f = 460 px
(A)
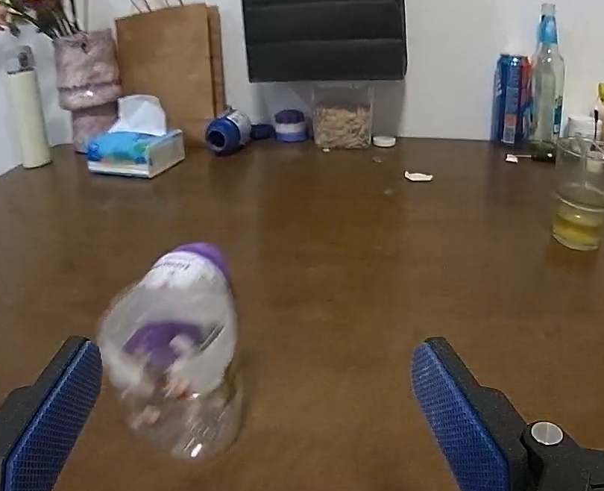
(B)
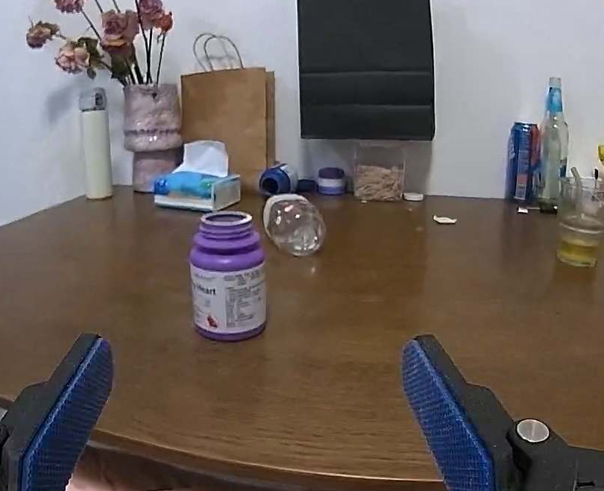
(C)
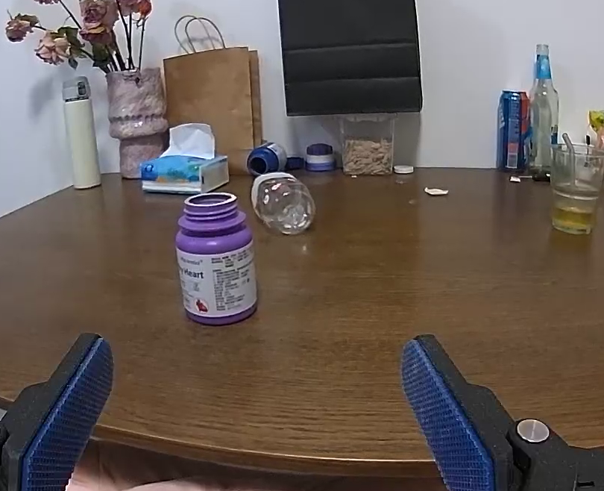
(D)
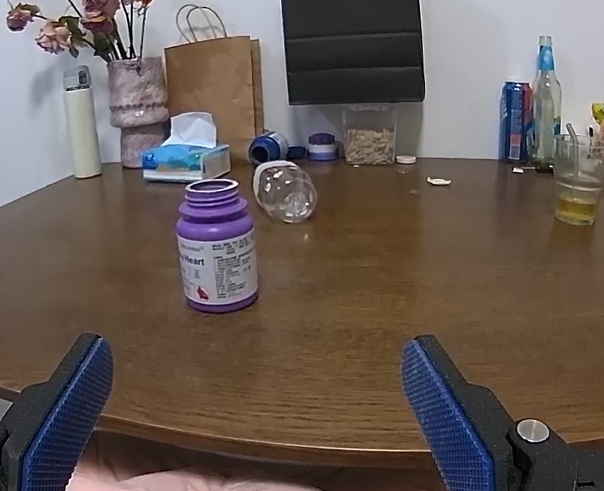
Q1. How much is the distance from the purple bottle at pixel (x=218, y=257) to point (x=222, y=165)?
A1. roughly 50.8 cm

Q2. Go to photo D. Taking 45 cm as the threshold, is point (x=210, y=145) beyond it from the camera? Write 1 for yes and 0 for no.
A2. 1

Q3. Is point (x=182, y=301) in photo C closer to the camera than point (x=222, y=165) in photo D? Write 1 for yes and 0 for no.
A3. 1

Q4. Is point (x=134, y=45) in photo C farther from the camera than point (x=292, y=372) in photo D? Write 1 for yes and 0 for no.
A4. 1

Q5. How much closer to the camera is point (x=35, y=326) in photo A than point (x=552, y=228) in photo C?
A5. 21.0 cm

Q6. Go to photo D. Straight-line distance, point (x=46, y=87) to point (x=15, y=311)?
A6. roughly 91.2 cm

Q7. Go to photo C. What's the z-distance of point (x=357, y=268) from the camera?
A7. roughly 47.0 cm

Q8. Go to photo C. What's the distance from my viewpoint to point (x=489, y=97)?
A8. roughly 87.9 cm

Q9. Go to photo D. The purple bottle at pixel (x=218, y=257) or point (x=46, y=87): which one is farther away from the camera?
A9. point (x=46, y=87)

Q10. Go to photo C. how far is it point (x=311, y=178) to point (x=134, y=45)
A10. roughly 51.1 cm

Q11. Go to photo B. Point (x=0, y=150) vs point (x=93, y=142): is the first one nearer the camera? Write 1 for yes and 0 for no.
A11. 0

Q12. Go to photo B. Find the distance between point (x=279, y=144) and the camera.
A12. roughly 99.5 cm

